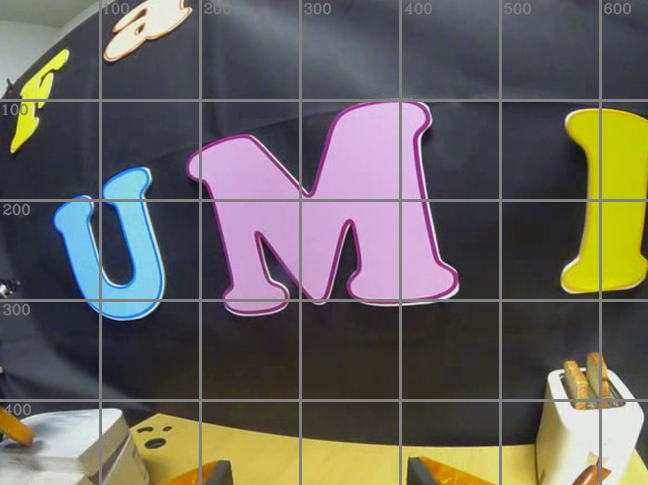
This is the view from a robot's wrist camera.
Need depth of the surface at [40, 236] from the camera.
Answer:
66.7 centimeters
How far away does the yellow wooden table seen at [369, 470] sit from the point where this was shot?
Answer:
47.9 centimeters
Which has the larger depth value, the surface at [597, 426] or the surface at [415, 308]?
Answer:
the surface at [415, 308]
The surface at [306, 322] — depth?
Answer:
52.2 centimeters
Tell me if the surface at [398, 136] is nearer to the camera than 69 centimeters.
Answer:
yes
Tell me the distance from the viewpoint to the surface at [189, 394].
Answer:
65.3 centimeters
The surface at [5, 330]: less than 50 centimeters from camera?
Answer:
no
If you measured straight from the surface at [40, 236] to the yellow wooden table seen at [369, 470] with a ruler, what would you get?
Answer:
93.3 centimeters
